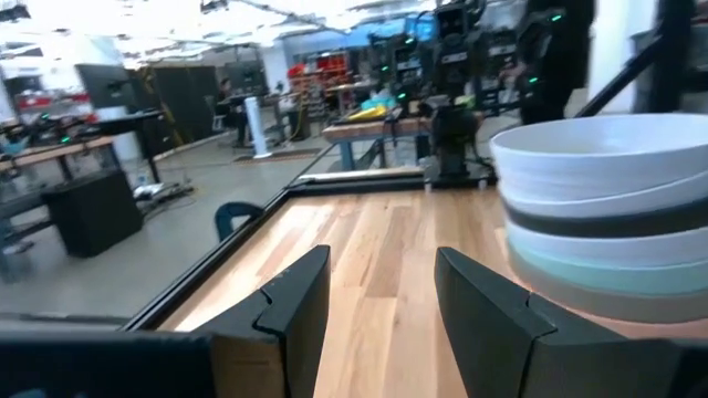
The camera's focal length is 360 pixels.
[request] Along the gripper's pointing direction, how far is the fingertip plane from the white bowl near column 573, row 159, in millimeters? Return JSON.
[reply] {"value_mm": 112}
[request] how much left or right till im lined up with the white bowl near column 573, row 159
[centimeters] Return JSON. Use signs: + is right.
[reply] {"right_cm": 11.9}
